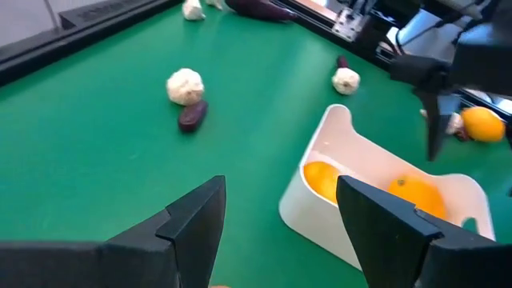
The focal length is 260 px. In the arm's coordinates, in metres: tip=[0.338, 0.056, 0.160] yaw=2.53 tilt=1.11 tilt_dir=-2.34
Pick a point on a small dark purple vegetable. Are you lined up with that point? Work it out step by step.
Small dark purple vegetable: at (193, 115)
Spot straight below the gripper: (213, 287)
Gap right in the picture ≈ -0.050 m
Gap up in the picture ≈ 0.175 m
Picture right, in the arm's axes = (cos(yaw), sin(yaw)) = (cos(2.53), sin(2.53)) = (-0.819, 0.574)
Picture up, in the arm's axes = (-sin(yaw), cos(yaw)) = (-0.574, -0.819)
Move = gap right × picture right + gap up × picture up = -0.050 × (-0.819, 0.574) + 0.175 × (-0.574, -0.819) = (-0.059, -0.172) m
Target = tip + move = (0.338, 0.056) + (-0.059, -0.172) = (0.279, -0.116) m
Length of the move = √((-0.059)² + (-0.172)²) = 0.182 m
Lined up (within 0.02 m)? 0.182 ≥ 0.02, so no
